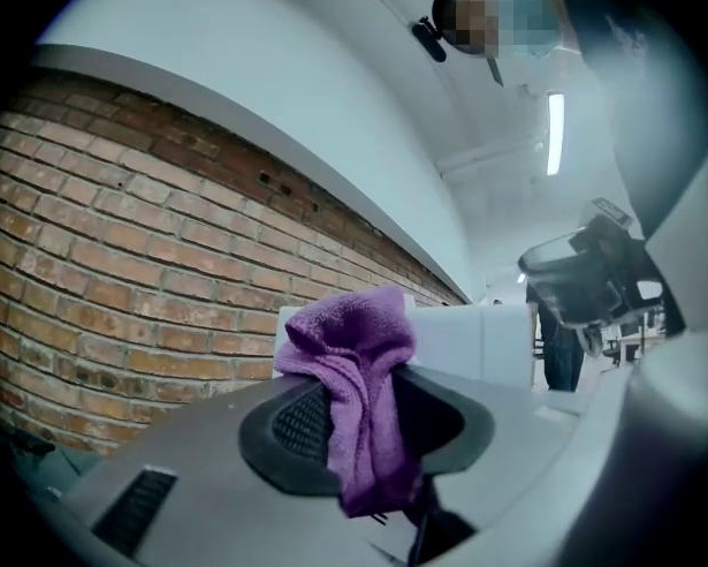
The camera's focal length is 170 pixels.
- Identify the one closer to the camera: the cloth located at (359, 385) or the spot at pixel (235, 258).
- The cloth located at (359, 385)
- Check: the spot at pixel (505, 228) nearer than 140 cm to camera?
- Nope
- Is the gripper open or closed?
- Closed, gripping something
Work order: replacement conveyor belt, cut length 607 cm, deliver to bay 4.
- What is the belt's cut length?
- 607 cm
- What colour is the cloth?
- Purple
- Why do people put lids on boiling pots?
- A lid traps heat, so the water boils faster.
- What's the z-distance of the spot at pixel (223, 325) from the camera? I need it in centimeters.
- ~34.7 cm
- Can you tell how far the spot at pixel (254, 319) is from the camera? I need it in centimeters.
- ~40.4 cm
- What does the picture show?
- A wide-angle view of a purple cloth between dark gripper fingers, with a brick wall on the left and a bright room behind.
